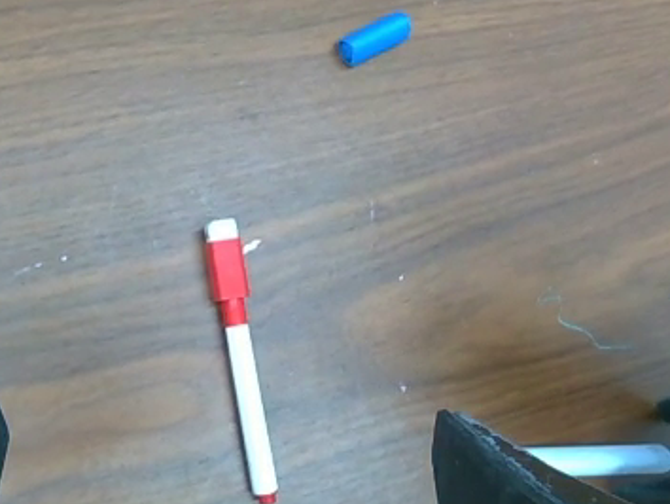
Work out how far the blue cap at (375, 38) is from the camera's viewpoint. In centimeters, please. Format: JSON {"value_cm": 31.9}
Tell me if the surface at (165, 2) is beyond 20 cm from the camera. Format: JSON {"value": true}
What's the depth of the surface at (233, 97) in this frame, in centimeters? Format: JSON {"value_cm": 30.3}
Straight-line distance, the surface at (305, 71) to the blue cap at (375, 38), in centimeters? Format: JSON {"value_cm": 3.2}
